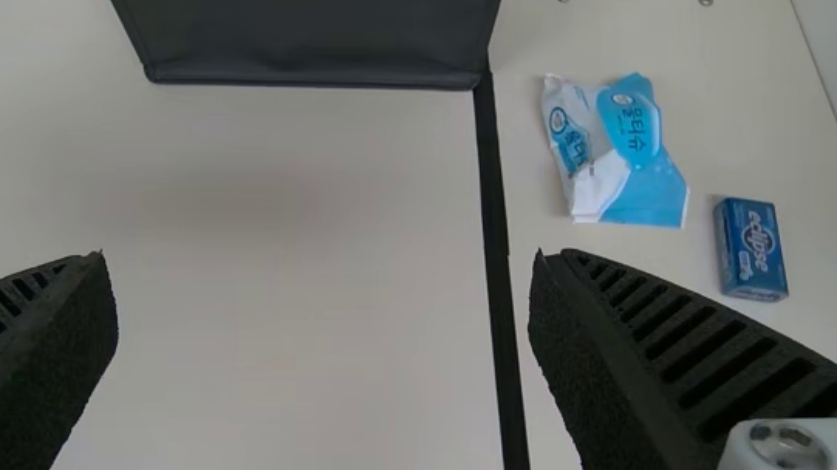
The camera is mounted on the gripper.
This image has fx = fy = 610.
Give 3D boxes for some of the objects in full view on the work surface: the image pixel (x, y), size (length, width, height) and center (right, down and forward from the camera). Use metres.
1. blue white plastic packet: [614, 164], [0.138, 0.085, 0.067], [0.149, -0.071, 0.490] m
2. blue gum pack: [749, 249], [0.079, 0.044, 0.020], [0.252, 0.013, 0.488] m

